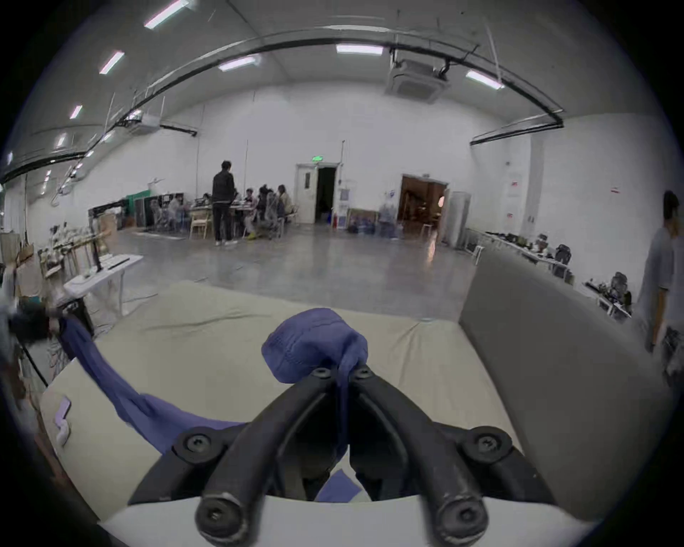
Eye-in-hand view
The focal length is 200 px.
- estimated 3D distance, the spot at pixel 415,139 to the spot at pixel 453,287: 5.06 m.
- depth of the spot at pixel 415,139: 5.25 m.
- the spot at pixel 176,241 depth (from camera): 3.98 m.
